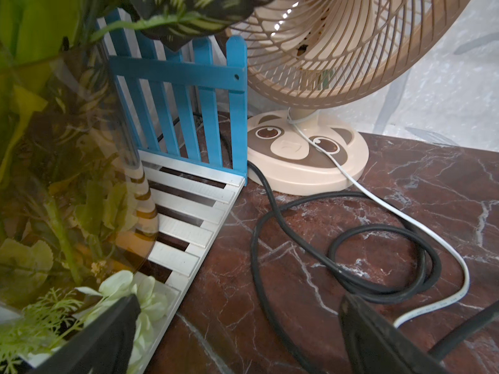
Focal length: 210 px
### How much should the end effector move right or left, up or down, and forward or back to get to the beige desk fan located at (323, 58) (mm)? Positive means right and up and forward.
[91, 101, 196]

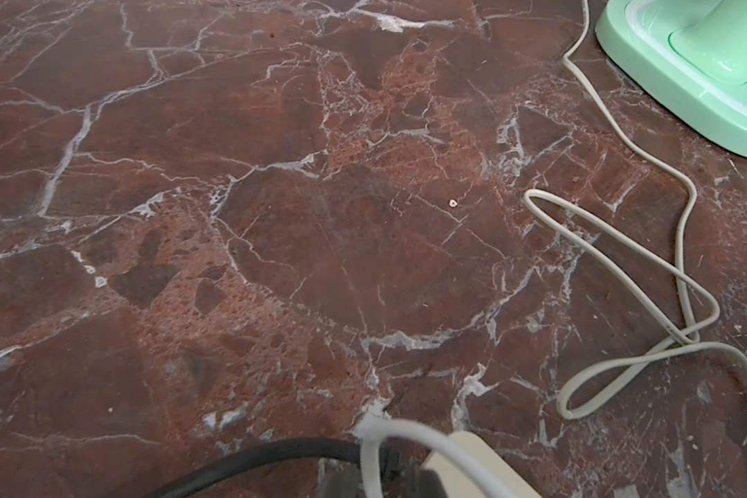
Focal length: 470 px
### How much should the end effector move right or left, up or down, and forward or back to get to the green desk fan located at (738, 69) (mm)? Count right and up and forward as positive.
[273, 31, 305]

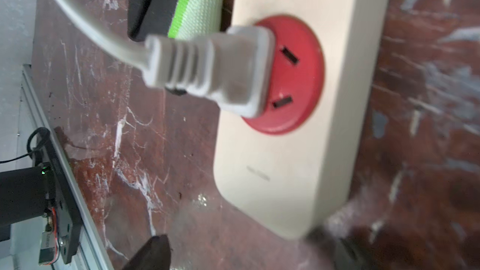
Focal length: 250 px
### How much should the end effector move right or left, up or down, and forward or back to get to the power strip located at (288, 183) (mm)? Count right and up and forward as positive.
[12, 30, -1]

